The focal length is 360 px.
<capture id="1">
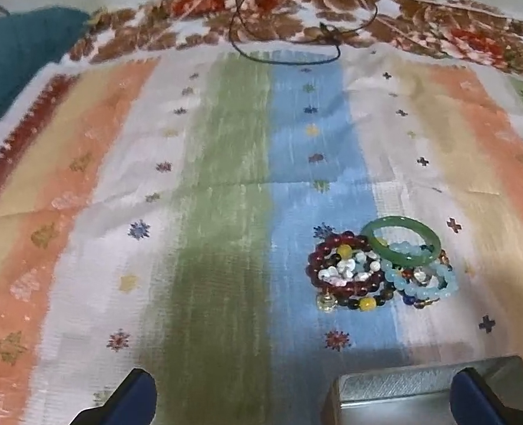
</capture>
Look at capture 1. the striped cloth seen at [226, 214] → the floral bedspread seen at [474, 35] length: 0.78 m.
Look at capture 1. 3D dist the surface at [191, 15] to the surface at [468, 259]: 0.80 m.
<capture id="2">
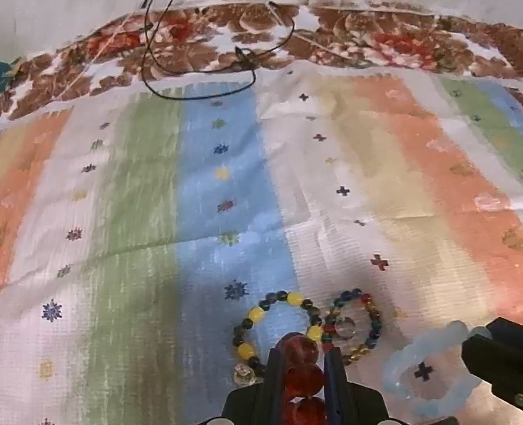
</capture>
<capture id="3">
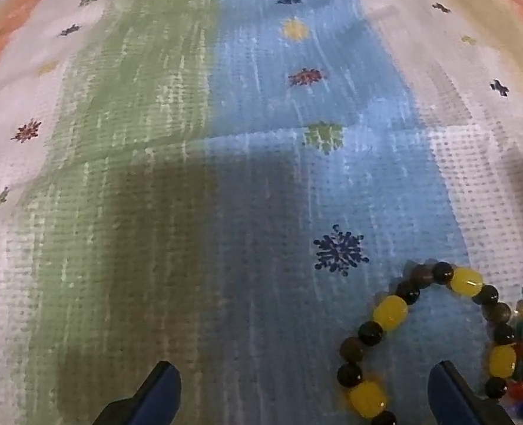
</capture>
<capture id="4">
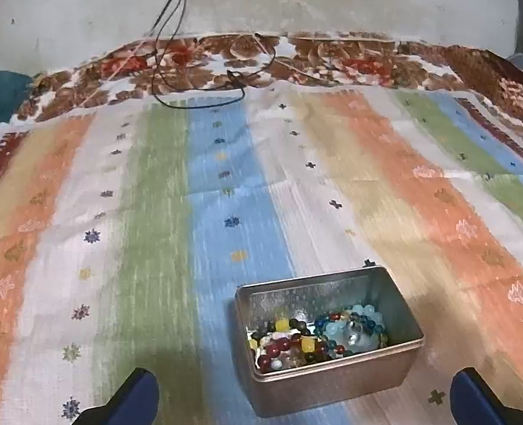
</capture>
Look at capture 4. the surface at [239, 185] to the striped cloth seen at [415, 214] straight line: 0.26 m.
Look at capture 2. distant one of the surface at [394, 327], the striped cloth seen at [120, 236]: The striped cloth seen at [120, 236].
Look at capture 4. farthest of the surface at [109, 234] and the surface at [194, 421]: The surface at [109, 234].
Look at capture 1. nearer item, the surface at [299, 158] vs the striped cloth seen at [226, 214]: The striped cloth seen at [226, 214].
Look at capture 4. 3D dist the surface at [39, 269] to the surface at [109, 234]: 0.10 m.
